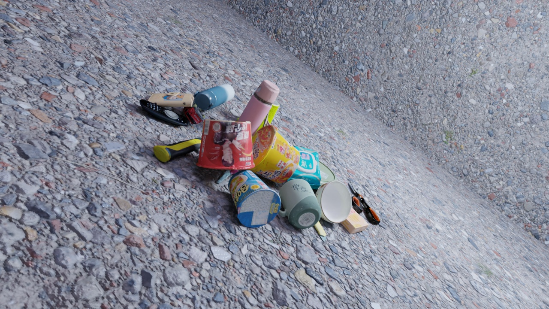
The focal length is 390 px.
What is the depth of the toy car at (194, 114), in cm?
110.8
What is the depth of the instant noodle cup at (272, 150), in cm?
105.8
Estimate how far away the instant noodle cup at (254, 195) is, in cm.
86.6
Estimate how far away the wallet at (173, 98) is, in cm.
107.8
